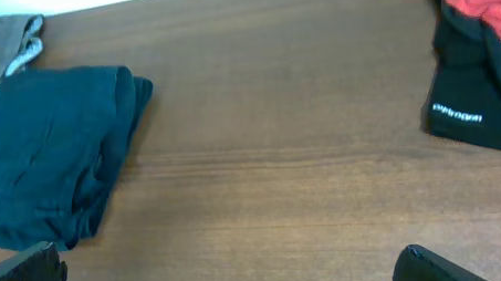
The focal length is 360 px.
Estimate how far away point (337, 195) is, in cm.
39.3
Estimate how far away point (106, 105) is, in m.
0.513
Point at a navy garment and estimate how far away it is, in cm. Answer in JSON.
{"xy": [25, 196], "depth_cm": 45.0}
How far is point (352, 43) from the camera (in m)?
0.519
